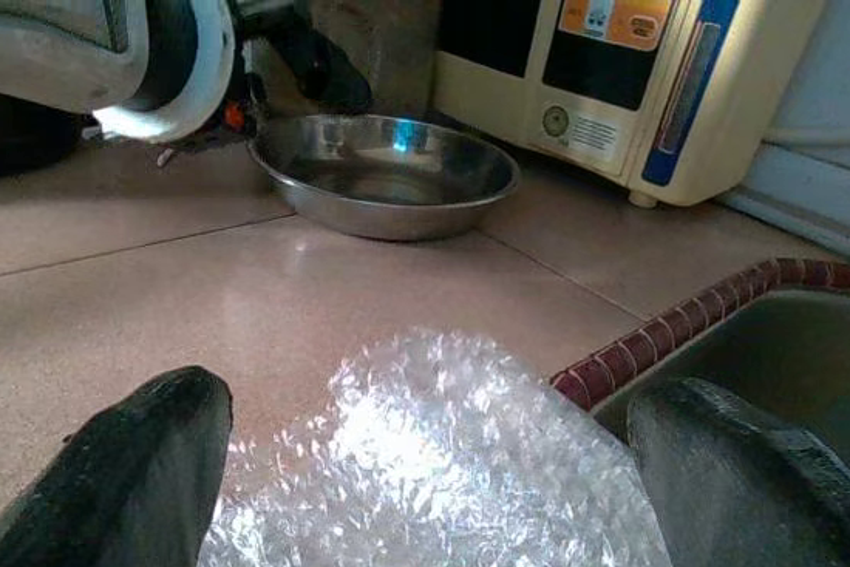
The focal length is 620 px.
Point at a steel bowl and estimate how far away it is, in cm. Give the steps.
Location: (370, 176)
Edges: (261, 162), (509, 193)
Span in pixels = √((509 − 261)² + (193 − 162)²) = 250 px
True span ≈ 14.7 cm
Distance = focal length × true span ÷ span in pixels = 620 × 14.7 ÷ 250 = 36.5 cm
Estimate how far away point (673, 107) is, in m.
0.357
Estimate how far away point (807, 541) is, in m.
0.062
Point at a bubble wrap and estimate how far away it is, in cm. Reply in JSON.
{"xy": [439, 564], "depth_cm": 13.6}
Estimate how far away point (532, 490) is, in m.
0.148
